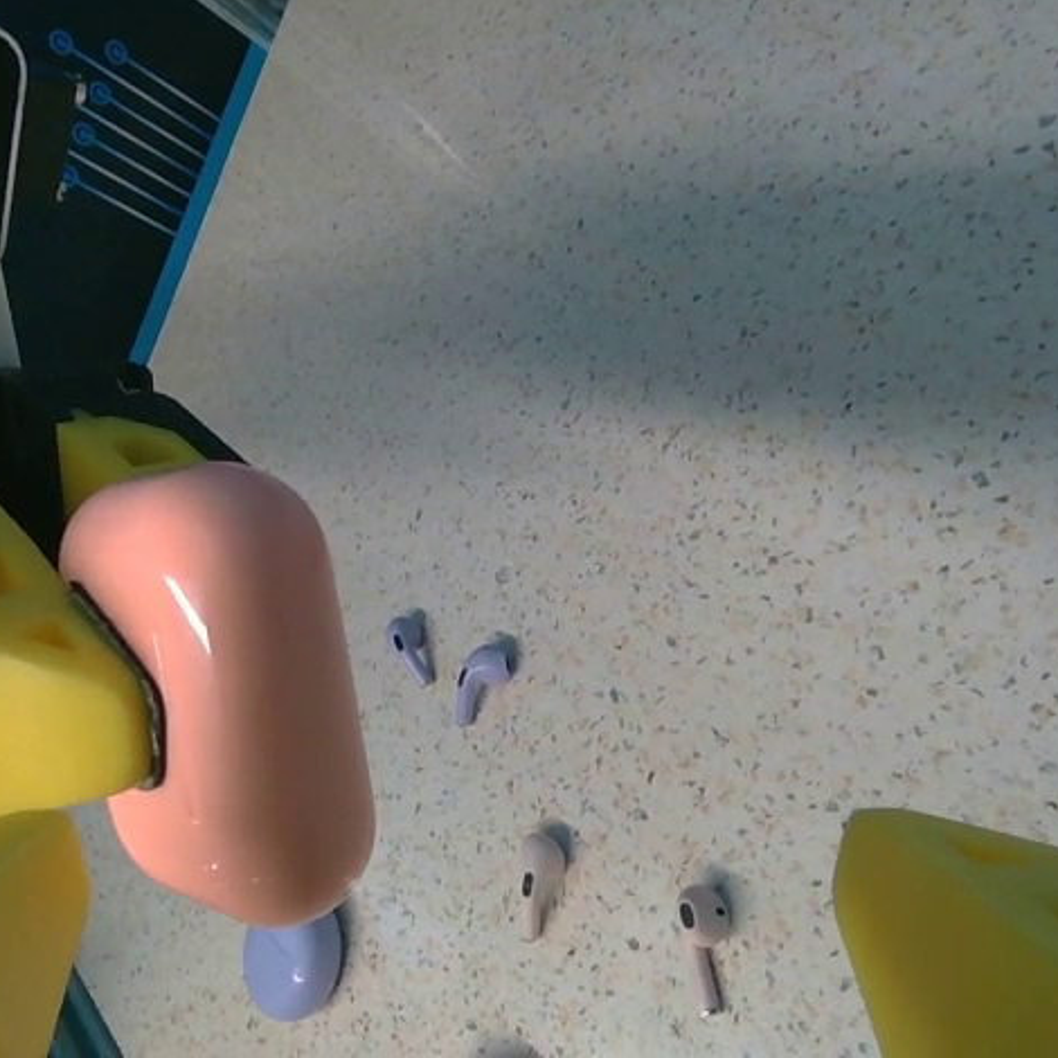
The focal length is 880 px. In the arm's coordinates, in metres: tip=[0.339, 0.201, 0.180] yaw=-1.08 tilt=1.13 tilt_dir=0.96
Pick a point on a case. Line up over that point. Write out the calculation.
Case: at (228, 698)
Where the gripper would land: (972, 918)
Gap right in the image ~ -0.017 m
Gap up in the image ~ 0.016 m
Image right, in the arm's axes = (cos(yaw), sin(yaw)) = (cos(-1.08), sin(-1.08)) = (0.471, -0.882)
Image up, in the arm's axes = (-sin(yaw), cos(yaw)) = (0.882, 0.471)
Move = gap right * image right + gap up * image up = -0.017 * (0.471, -0.882) + 0.016 * (0.882, 0.471) = (0.006, 0.023) m
New position = tip + move = (0.339, 0.201) + (0.006, 0.023) = (0.345, 0.224) m
Distance to move = sqrt(0.006**2 + 0.023**2) = 0.024 m
Lined up already (within 0.02 m)? 0.024 >= 0.02, so no
